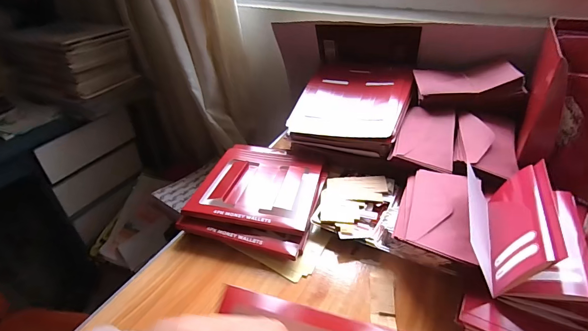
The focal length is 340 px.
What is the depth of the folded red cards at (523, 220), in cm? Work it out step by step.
Edges: (543, 160), (493, 297)
True span: about 18.4 cm
Span in the image = sqrt((543 - 493)^2 + (297 - 160)^2) = 146 px
Depth = focal length * true span / span in the image = 340 * 18.4 / 146 = 42.8 cm
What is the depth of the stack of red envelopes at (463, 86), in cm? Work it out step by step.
Edges: (418, 95), (524, 84)
True span: about 21.2 cm
Span in the image = sqrt((524 - 418)^2 + (95 - 84)^2) = 107 px
Depth = focal length * true span / span in the image = 340 * 21.2 / 107 = 67.4 cm
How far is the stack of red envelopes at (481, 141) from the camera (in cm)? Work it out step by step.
Edges: (485, 114), (485, 172)
True span: about 10.0 cm
Span in the image = 172 - 114 = 58 px
Depth = focal length * true span / span in the image = 340 * 10.0 / 58 = 58.6 cm
